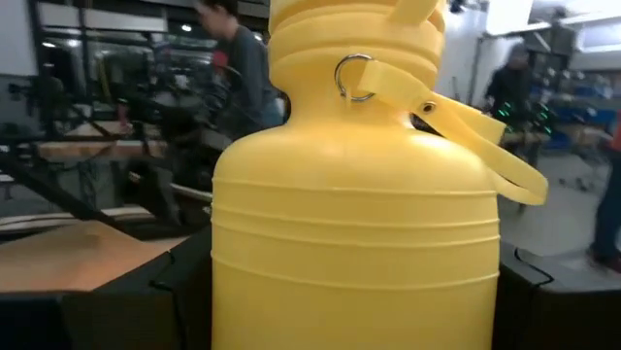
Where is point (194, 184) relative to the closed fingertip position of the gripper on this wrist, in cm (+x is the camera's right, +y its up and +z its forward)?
(-16.9, 0.6, 33.3)

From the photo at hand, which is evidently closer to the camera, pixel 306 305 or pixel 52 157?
pixel 306 305

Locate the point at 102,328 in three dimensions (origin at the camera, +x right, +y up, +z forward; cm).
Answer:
(-2.7, -2.0, 4.1)

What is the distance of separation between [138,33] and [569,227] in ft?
14.713

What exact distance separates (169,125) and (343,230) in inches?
17.63

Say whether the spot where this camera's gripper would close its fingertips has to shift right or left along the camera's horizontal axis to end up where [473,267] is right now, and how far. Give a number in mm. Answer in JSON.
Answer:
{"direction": "right", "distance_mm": 24}

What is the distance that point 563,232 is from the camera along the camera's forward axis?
2.691m

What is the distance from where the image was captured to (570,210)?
125.81 inches

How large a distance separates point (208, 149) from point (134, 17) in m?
3.606

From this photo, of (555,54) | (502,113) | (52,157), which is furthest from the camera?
(555,54)

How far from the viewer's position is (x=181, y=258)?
7.1 centimetres

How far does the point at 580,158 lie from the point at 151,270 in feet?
18.752

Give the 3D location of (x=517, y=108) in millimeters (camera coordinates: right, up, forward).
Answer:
(1953, 623, 2916)

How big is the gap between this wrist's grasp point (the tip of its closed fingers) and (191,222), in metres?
0.548

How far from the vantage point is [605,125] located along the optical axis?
3.758 meters

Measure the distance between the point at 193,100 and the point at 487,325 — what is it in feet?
1.524

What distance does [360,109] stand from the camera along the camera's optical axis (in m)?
0.073

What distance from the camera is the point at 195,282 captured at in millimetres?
67

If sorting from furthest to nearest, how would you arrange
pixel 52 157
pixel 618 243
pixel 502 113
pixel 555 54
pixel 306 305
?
1. pixel 555 54
2. pixel 502 113
3. pixel 618 243
4. pixel 52 157
5. pixel 306 305

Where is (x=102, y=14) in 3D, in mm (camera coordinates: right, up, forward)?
(-2043, 1603, 3113)

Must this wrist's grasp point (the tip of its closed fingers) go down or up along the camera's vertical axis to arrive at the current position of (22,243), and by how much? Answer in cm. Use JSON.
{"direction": "down", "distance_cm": 7.2}

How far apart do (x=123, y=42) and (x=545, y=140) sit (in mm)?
4128

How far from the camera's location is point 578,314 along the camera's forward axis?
1.92 inches

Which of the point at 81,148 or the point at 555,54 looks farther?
the point at 555,54

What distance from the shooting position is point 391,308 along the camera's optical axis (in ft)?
0.202

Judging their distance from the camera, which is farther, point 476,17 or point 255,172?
point 476,17

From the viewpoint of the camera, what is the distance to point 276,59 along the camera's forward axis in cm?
8.2
